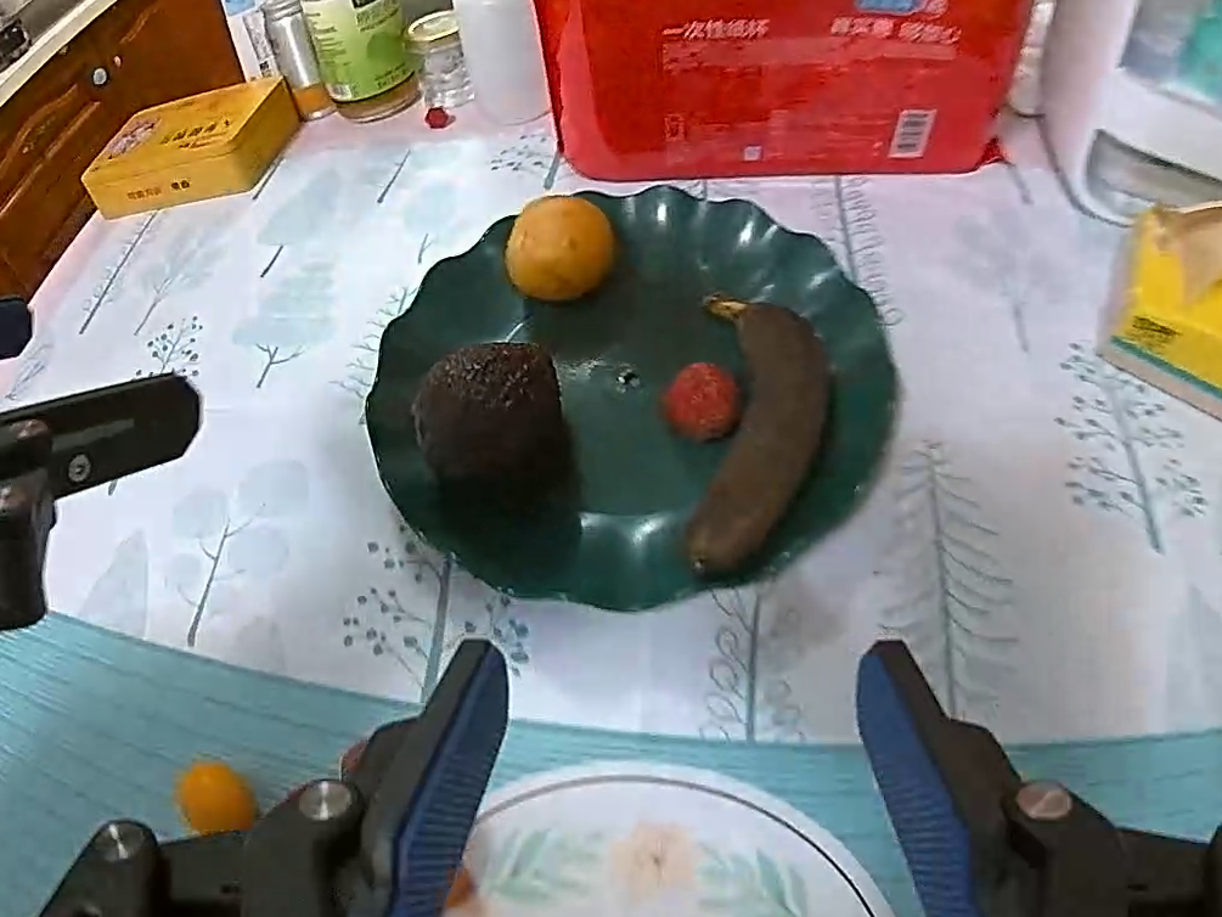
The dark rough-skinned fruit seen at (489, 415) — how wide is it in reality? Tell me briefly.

6.1 cm or so.

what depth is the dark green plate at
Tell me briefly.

It's about 35.0 cm away.

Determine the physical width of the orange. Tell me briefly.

I'd estimate 5.5 cm.

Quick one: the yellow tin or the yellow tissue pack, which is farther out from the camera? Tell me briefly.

Looks like the yellow tin.

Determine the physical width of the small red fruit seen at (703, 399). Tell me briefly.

Something like 3.3 cm.

